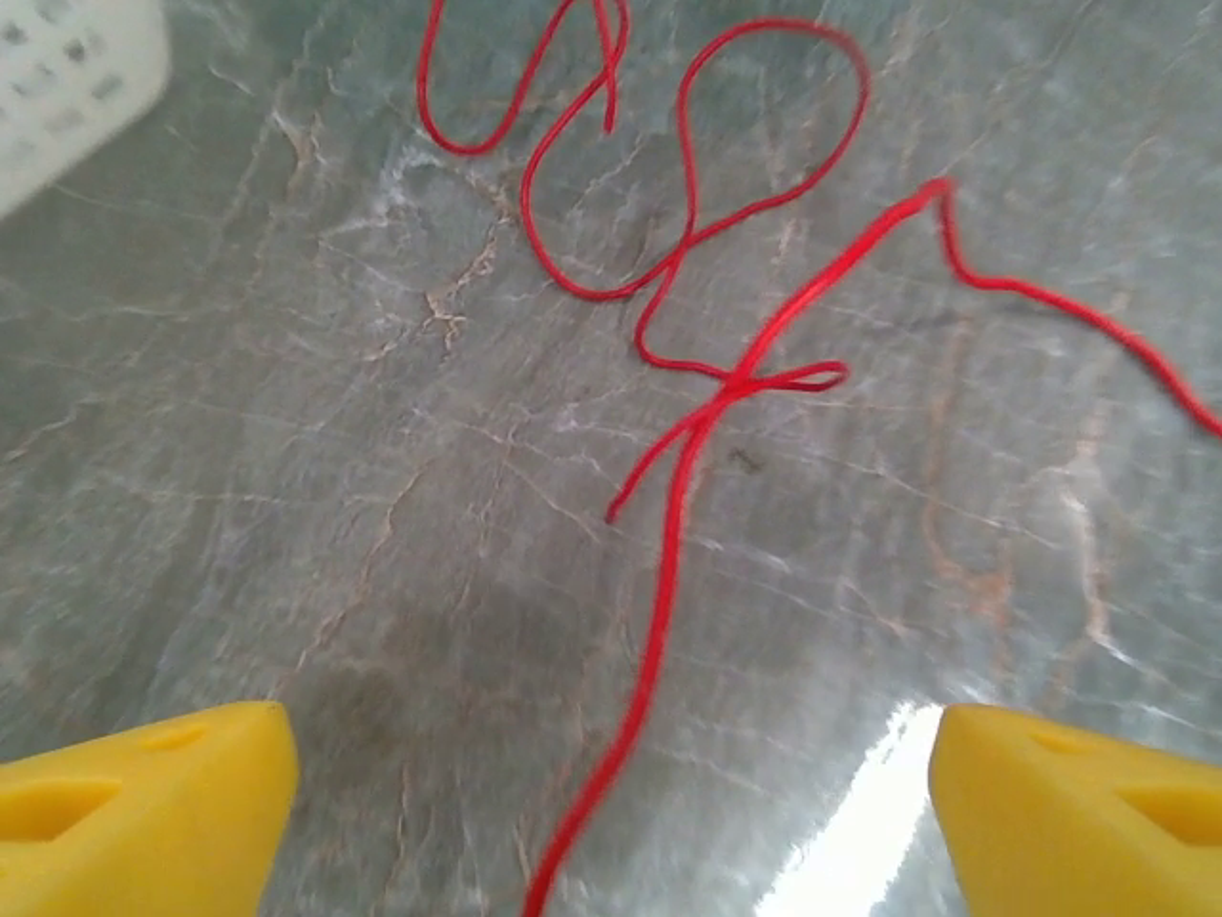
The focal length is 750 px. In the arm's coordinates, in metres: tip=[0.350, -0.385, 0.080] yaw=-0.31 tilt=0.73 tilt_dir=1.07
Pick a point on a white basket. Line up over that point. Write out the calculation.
White basket: at (83, 62)
Where the gripper would land: (565, 711)
Offset right in the image ~ -0.090 m
Offset up in the image ~ 0.114 m
Image right, in the arm's axes = (cos(yaw), sin(yaw)) = (cos(-0.31), sin(-0.31)) = (0.952, -0.305)
Image up, in the arm's axes = (-sin(yaw), cos(yaw)) = (0.305, 0.952)
Move = offset right * image right + offset up * image up = -0.090 * (0.952, -0.305) + 0.114 * (0.305, 0.952) = (-0.051, 0.136) m
New position = tip + move = (0.350, -0.385) + (-0.051, 0.136) = (0.299, -0.249) m
Distance to move = sqrt((-0.051)**2 + 0.136**2) = 0.145 m
Lined up already (within 0.02 m)? 0.145 >= 0.02, so no
